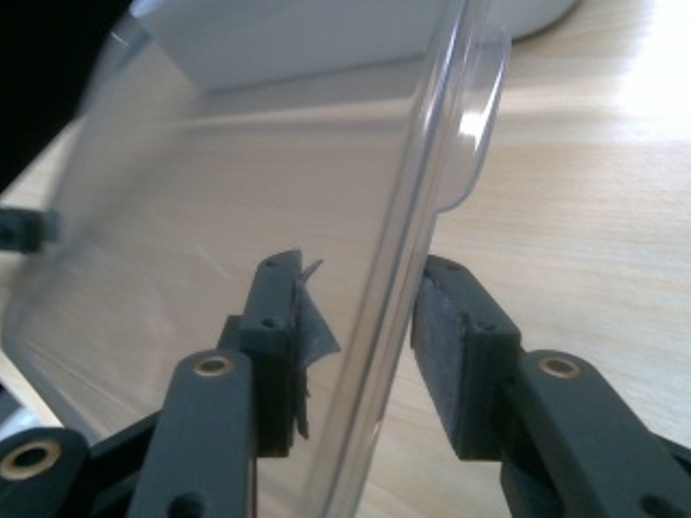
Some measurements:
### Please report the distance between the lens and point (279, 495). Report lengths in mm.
Approximately 139 millimeters.

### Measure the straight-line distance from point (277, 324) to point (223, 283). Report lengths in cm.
About 15.6 centimeters.

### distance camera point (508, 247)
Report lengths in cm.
Point (508, 247) sits about 16.8 centimeters away.

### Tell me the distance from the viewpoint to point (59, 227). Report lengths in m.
Depth: 0.313 meters.

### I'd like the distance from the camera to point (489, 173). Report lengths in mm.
Estimated at 193 millimeters.

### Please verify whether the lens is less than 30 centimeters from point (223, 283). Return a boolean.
true

